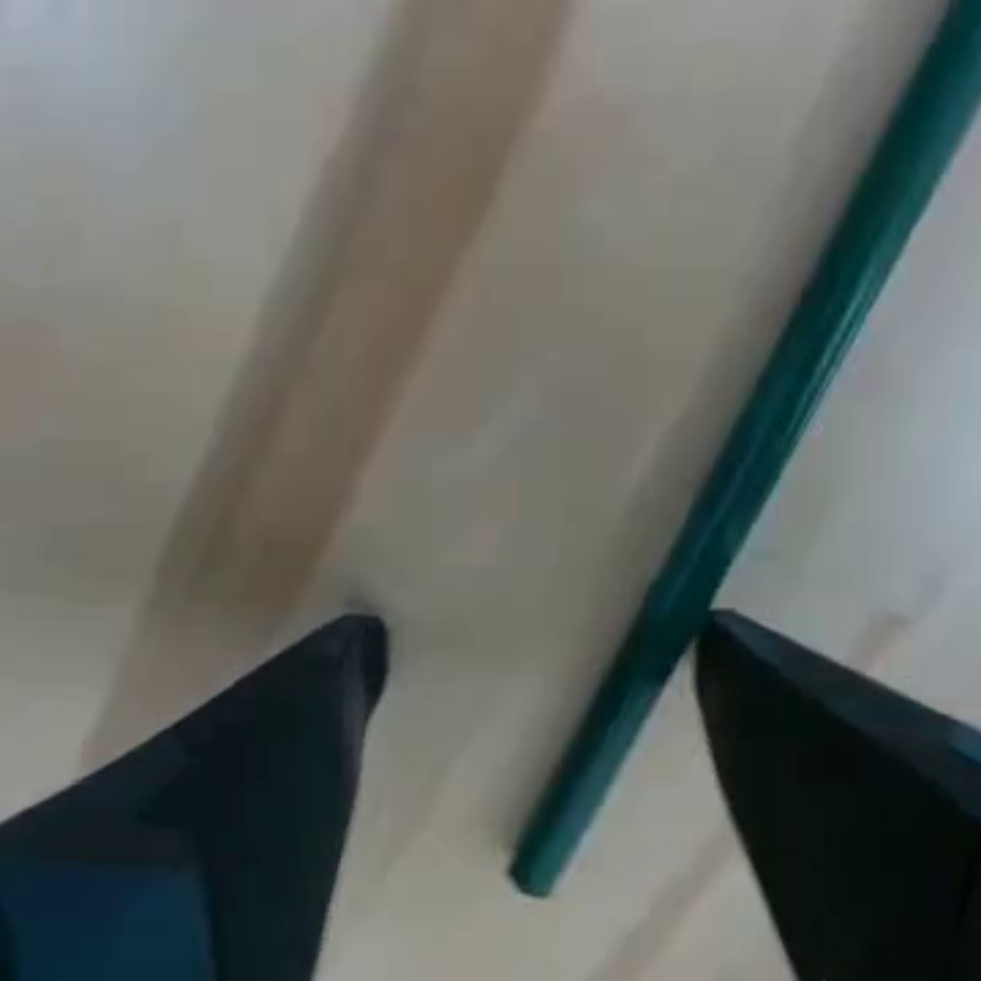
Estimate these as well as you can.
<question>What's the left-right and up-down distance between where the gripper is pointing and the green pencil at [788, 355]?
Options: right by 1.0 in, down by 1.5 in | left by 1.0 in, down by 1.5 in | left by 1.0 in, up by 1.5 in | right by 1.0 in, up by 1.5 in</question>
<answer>right by 1.0 in, up by 1.5 in</answer>
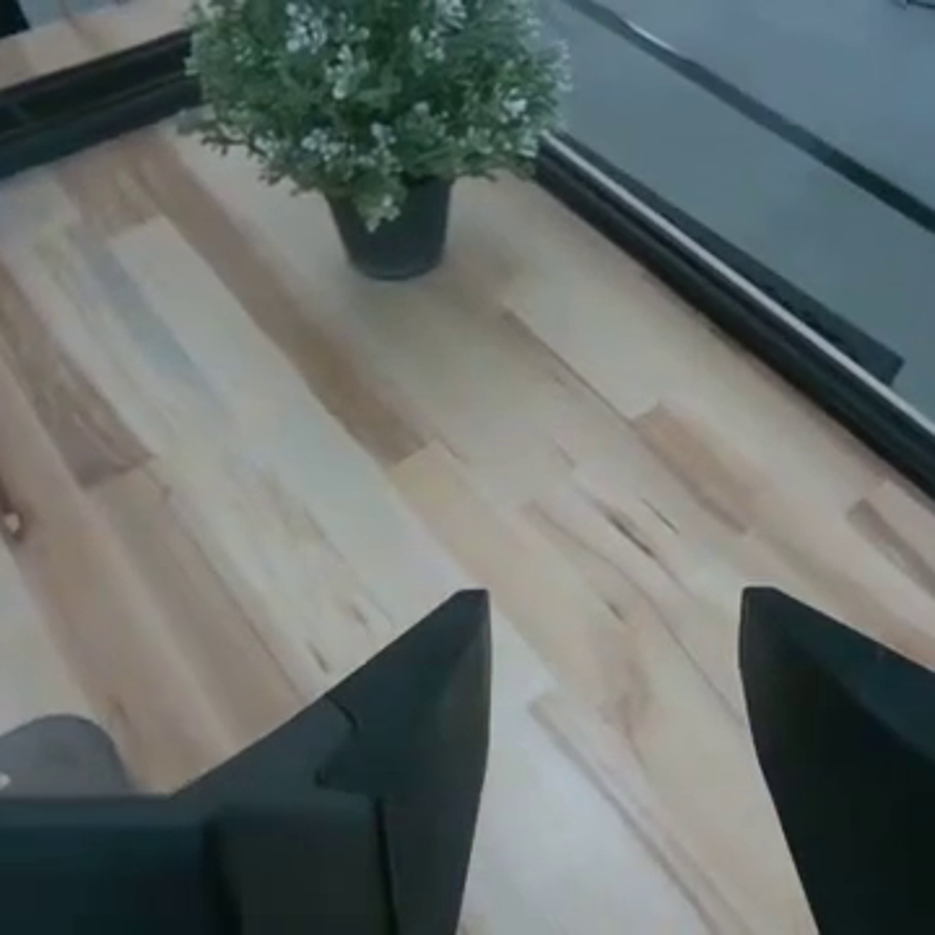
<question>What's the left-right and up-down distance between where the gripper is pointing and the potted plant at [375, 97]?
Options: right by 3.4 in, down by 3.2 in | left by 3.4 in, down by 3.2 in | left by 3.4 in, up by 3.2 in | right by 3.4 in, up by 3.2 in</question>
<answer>left by 3.4 in, up by 3.2 in</answer>
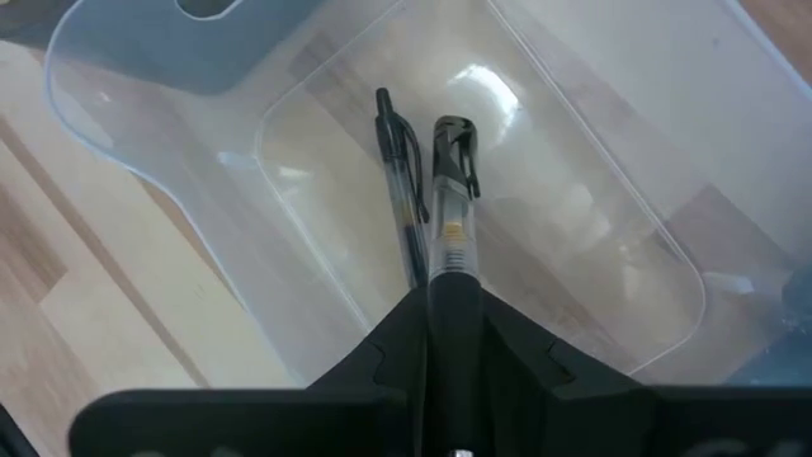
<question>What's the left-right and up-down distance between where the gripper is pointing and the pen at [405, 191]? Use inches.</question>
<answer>left by 0.5 in, up by 0.5 in</answer>
